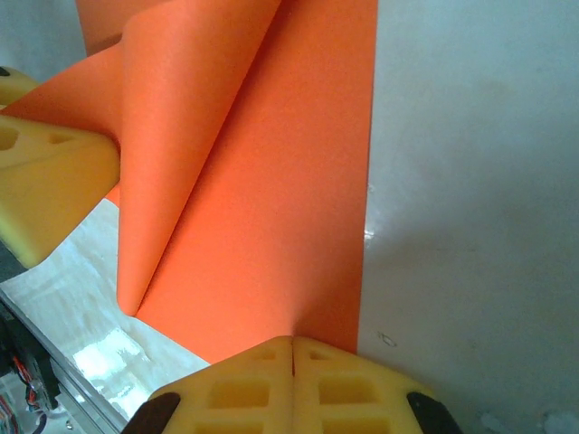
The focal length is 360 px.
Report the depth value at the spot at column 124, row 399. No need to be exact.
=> 21 cm.
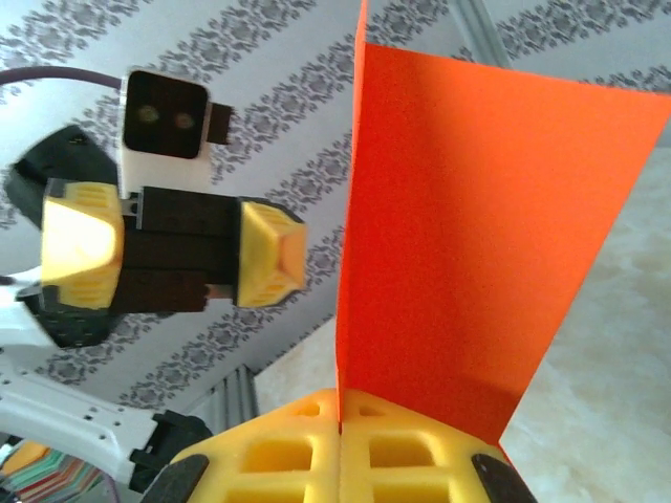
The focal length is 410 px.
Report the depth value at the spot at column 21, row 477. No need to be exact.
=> 74 cm.
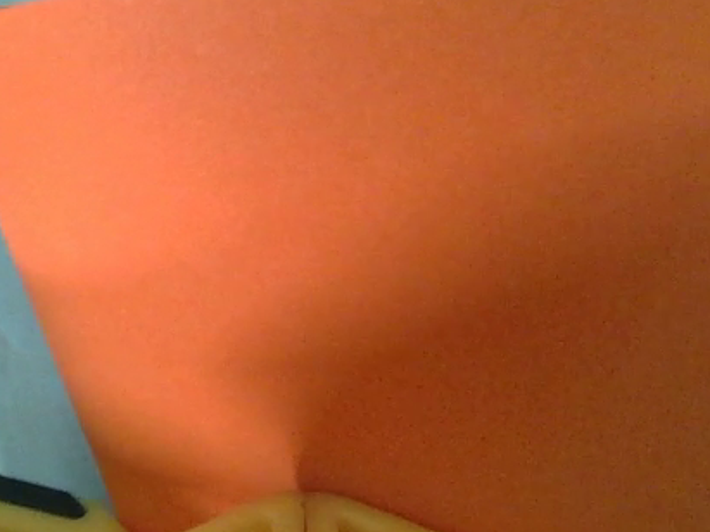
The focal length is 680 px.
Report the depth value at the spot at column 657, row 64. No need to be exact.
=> 5 cm.
